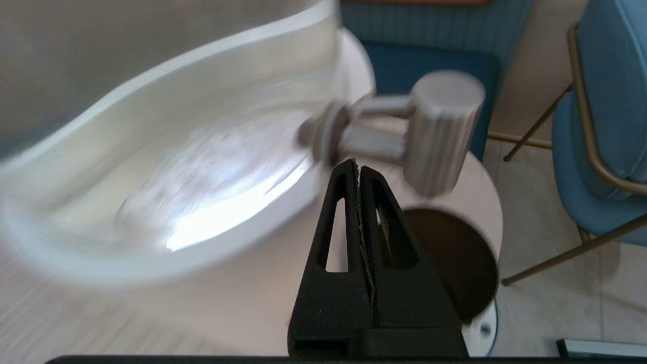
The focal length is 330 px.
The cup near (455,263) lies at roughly 21.6 cm from the camera.
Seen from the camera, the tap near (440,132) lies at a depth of 11.9 cm.
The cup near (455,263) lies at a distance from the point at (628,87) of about 53.4 cm.
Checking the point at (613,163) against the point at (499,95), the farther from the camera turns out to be the point at (499,95).
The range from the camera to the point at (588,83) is 68.5 cm.
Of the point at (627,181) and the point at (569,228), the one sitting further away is the point at (569,228).
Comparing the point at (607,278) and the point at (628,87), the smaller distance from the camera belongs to the point at (628,87).
